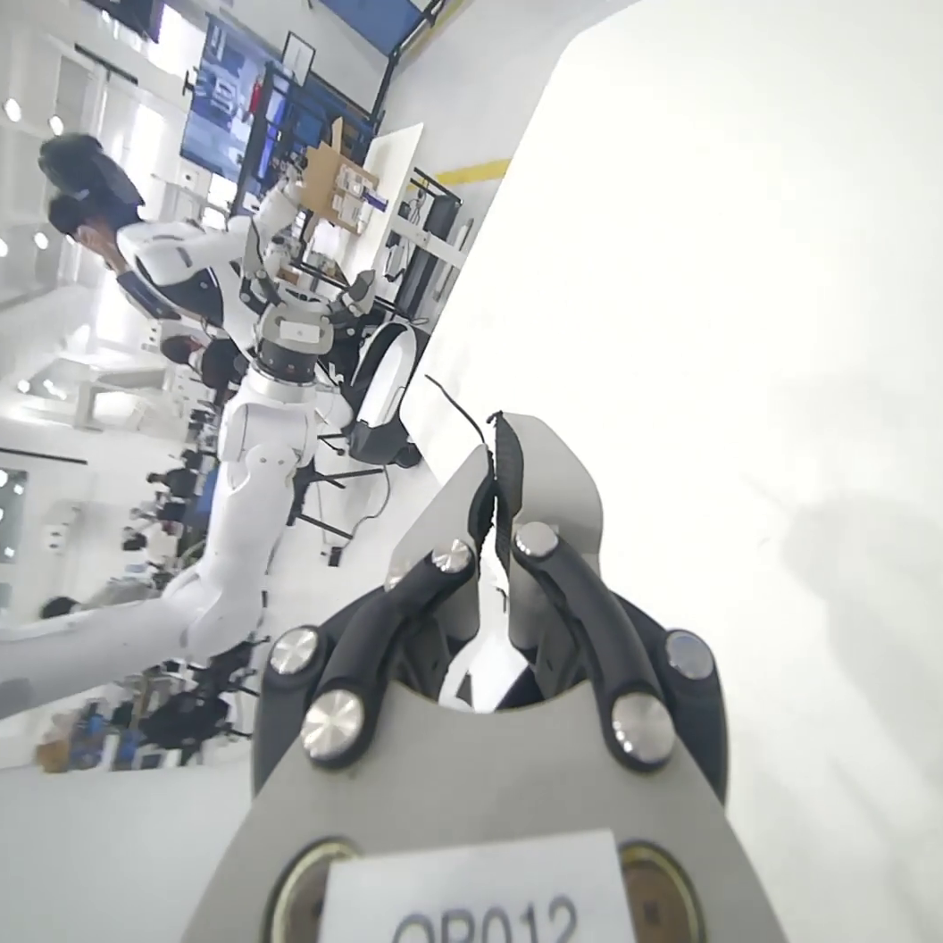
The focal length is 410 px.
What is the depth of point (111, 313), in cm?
461.8
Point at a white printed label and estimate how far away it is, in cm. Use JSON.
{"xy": [556, 888], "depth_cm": 4.4}
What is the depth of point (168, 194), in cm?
414.9
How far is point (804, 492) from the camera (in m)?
0.220
